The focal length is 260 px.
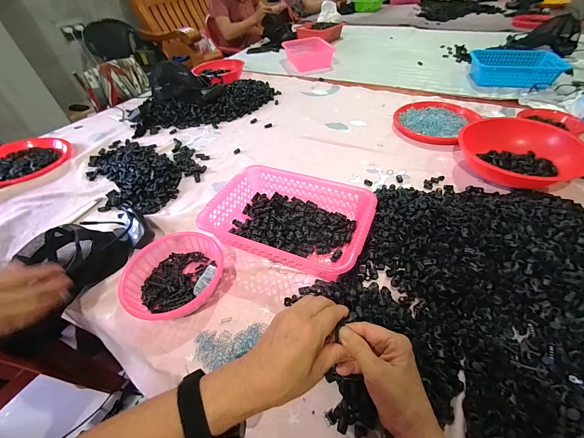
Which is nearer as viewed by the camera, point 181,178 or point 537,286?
point 537,286

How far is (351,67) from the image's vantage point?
4.303ft

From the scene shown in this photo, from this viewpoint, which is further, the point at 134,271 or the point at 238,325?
the point at 134,271

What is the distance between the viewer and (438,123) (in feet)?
2.619

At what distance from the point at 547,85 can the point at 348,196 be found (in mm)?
1027

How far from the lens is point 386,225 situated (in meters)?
0.517

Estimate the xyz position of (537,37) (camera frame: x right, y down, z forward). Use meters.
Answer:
(1.195, -0.885, 1.272)

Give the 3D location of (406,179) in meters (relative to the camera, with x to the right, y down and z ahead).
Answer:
(0.290, -0.099, 0.658)

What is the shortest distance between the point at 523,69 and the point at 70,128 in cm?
175.8

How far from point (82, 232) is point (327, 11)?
2305mm

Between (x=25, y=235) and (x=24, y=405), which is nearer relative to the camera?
(x=25, y=235)

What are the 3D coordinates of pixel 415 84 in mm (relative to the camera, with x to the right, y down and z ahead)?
(520, -566, 1102)

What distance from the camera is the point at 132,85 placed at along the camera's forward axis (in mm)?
1430

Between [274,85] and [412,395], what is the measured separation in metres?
1.202

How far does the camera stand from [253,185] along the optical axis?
624mm

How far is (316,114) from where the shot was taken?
0.932 m

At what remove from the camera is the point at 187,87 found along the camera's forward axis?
983 mm

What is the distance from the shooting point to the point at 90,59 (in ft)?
6.896

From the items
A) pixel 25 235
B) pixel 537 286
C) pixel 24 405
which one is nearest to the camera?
pixel 537 286

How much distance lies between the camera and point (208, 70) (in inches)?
48.10

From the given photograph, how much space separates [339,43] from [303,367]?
5.917 ft

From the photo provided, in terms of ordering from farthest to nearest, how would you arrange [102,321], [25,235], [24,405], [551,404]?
[24,405], [25,235], [102,321], [551,404]

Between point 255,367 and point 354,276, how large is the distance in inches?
9.95
